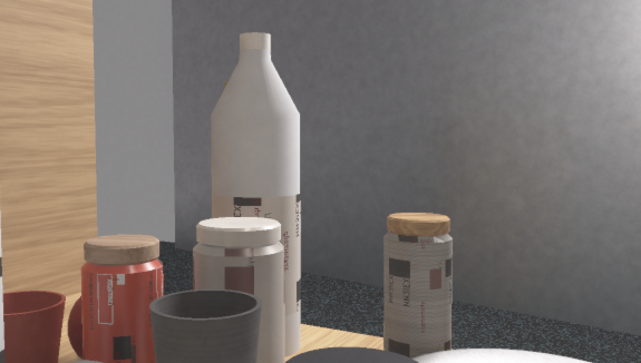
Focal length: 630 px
Q: Of the spot at (283, 241) and the spot at (116, 263), which sits deeper in the scene?
a: the spot at (116, 263)
b: the spot at (283, 241)
A: b
Q: Depth-wise, which is further back, the spot at (39, 146) or the spot at (297, 314)?
a: the spot at (297, 314)
b: the spot at (39, 146)
A: b
Q: From the camera's viewpoint, is the spot at (112, 249) closer in than the jar at (417, 284)?
a: No
b: Yes
A: b
Q: If I'm looking through this camera, how far away is the spot at (215, 342)?
a: 9.5 cm
b: 69.2 cm
c: 18.3 cm
d: 35.6 cm
A: d
Q: distance camera the spot at (319, 330)
a: 117.7 cm
b: 69.0 cm
c: 23.8 cm
d: 40.5 cm
A: b
